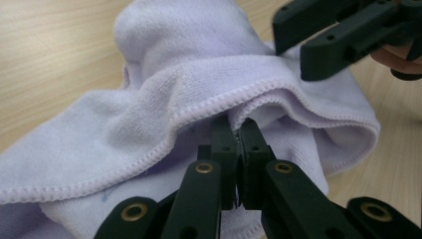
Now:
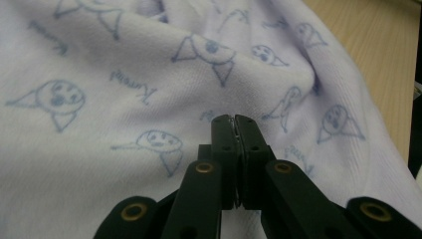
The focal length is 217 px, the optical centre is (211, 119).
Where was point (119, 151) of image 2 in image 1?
hidden
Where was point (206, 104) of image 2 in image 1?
hidden
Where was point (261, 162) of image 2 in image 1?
on the gripper
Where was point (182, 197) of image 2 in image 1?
on the gripper
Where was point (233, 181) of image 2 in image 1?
on the gripper
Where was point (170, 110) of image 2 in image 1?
hidden
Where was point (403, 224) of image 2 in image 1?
on the gripper
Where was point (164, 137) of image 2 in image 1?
hidden
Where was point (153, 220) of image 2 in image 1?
on the gripper
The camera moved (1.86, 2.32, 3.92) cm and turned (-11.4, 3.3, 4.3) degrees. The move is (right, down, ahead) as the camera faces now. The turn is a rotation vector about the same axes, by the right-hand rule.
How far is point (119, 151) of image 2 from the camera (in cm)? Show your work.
Match in image 1: hidden, so can't triangulate
Depth by eye ≈ 9.3 cm
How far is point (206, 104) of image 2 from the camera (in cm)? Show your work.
Match in image 1: hidden, so can't triangulate
Depth by eye ≈ 11.9 cm
